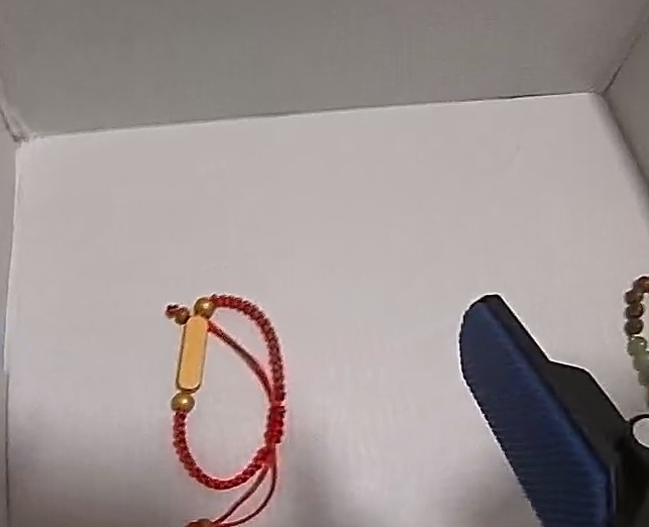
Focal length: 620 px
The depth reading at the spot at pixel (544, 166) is 30 centimetres.
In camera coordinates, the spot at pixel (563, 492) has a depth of 8 centimetres.
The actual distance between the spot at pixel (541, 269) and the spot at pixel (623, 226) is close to 6 centimetres.
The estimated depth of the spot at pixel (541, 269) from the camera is 28 centimetres.
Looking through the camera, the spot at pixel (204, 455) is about 22 centimetres away.
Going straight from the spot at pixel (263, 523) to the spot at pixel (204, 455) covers 3 centimetres.
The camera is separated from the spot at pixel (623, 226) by 30 centimetres.
